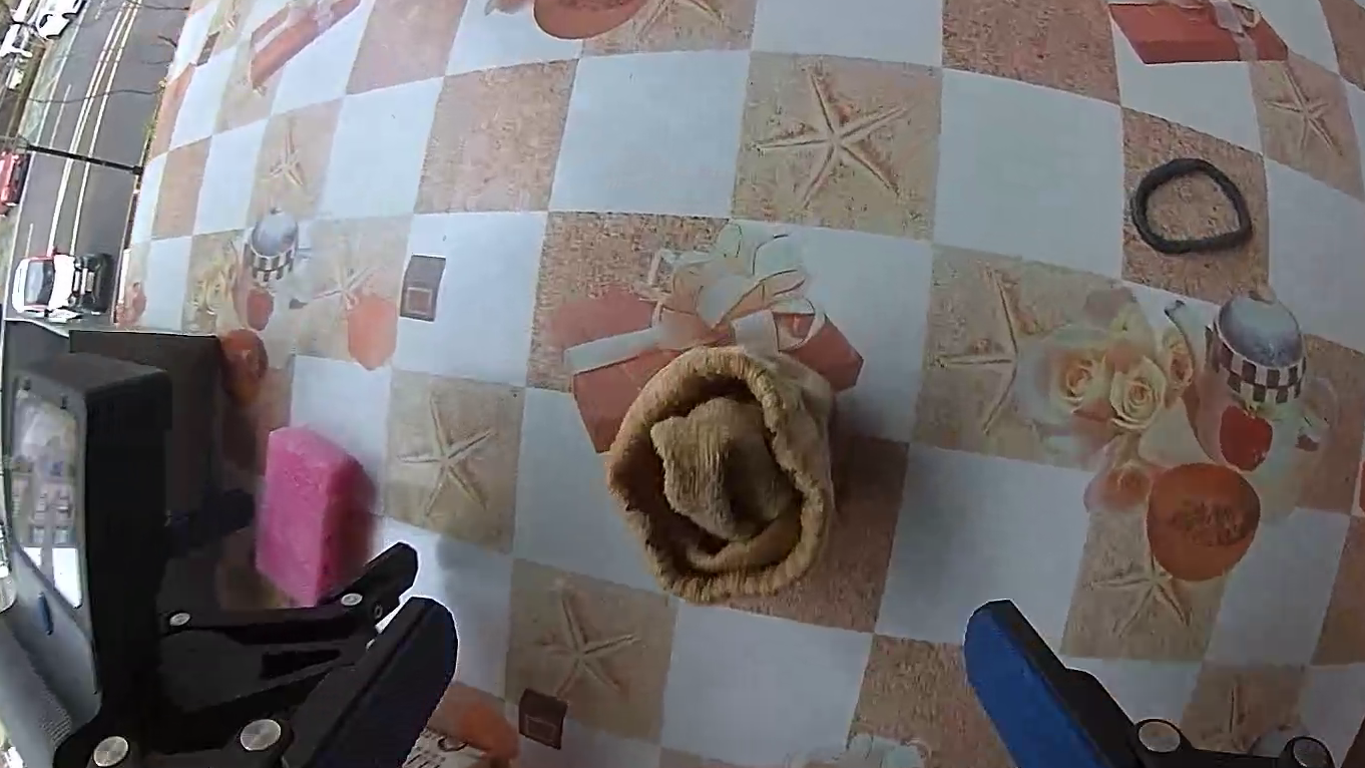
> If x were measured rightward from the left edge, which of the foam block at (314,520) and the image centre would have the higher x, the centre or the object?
The centre.
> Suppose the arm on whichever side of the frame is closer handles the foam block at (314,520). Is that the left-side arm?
Yes.
